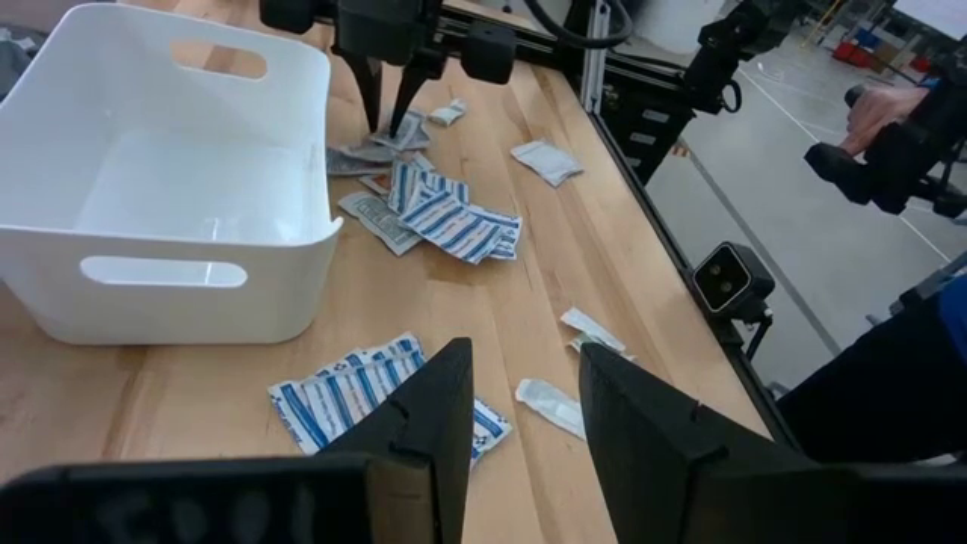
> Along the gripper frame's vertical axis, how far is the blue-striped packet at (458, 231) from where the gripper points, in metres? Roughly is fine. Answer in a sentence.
For the arm to point straight at the blue-striped packet at (458, 231), its up/down shift in the gripper's frame is 0.04 m down.
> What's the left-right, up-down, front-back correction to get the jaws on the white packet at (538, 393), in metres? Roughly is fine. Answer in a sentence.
The fingertips will meet the white packet at (538, 393) after a gripper-frame move of 0.02 m right, 0.11 m down and 0.15 m forward.
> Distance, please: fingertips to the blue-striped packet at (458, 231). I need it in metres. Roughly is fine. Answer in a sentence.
The gap between the jaw tips and the blue-striped packet at (458, 231) is about 0.25 m.
